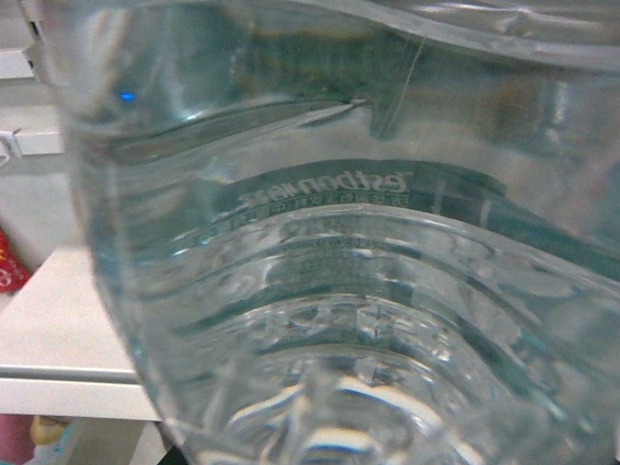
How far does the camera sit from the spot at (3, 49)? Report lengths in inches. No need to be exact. The camera is 19 inches from the spot at (3, 49).
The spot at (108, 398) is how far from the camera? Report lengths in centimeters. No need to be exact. It's 30 centimeters away.
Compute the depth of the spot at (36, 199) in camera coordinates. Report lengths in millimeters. The spot at (36, 199) sits about 633 millimeters away.
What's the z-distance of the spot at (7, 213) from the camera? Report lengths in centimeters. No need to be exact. 66 centimeters from the camera.
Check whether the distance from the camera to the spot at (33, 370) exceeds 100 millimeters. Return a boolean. True
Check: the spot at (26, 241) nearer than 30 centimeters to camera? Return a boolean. False
